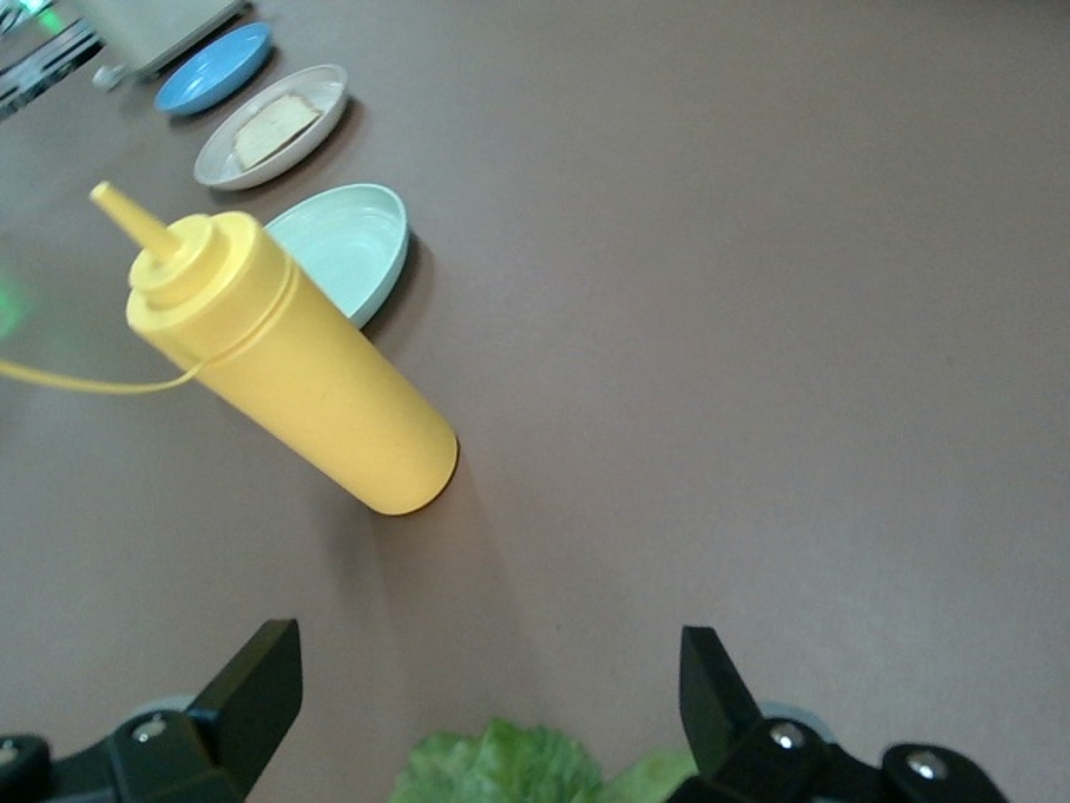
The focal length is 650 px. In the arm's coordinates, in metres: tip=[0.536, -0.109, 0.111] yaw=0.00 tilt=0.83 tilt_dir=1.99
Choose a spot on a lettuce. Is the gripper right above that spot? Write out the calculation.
Lettuce: pixel (507, 765)
Where the gripper would land: (632, 718)
Offset right in the picture: about -0.047 m
Offset up in the picture: about -0.015 m
Picture right, in the arm's axes = (cos(yaw), sin(yaw)) = (cos(0.00), sin(0.00)) = (1.000, 0.000)
Picture up, in the arm's axes = (-sin(yaw), cos(yaw)) = (0.000, 1.000)
Move = offset right * picture right + offset up * picture up = -0.047 * (1.000, 0.000) + (-0.015) * (0.000, 1.000) = (-0.047, -0.015) m
New position = tip + move = (0.536, -0.109) + (-0.047, -0.015) = (0.489, -0.124) m
Distance to move = sqrt((-0.047)^2 + (-0.015)^2) = 0.049 m
Lined up (within 0.02 m)? 0.049 >= 0.02, so no
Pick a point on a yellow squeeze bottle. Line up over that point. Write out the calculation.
Yellow squeeze bottle: pixel (224, 301)
Where the gripper would land: (632, 718)
Offset right in the picture: about -0.094 m
Offset up in the picture: about 0.121 m
Picture right, in the arm's axes = (cos(yaw), sin(yaw)) = (cos(0.00), sin(0.00)) = (1.000, 0.000)
Picture up, in the arm's axes = (-sin(yaw), cos(yaw)) = (0.000, 1.000)
Move = offset right * picture right + offset up * picture up = -0.094 * (1.000, 0.000) + 0.121 * (0.000, 1.000) = (-0.094, 0.121) m
New position = tip + move = (0.536, -0.109) + (-0.094, 0.121) = (0.442, 0.012) m
Distance to move = sqrt((-0.094)^2 + 0.121^2) = 0.153 m
Lined up before the move (within 0.02 m)? 0.153 >= 0.02, so no
